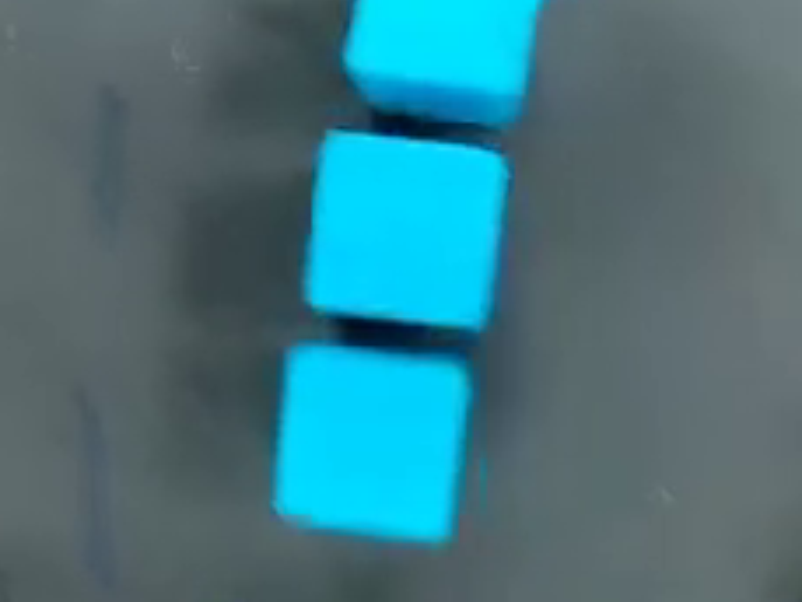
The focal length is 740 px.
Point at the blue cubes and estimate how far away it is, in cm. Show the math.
Position in the image: (408, 232)
Opposite edges: (313, 221), (498, 242)
Span in the image = √((498 - 313)² + (242 - 221)²) = 186 px
Real span ≈ 3.1 cm
Depth = focal length × real span / span in the image = 740 × 3.1 / 186 = 12.3 cm
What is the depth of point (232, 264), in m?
0.147
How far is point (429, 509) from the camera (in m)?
0.123
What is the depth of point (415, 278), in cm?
12.0
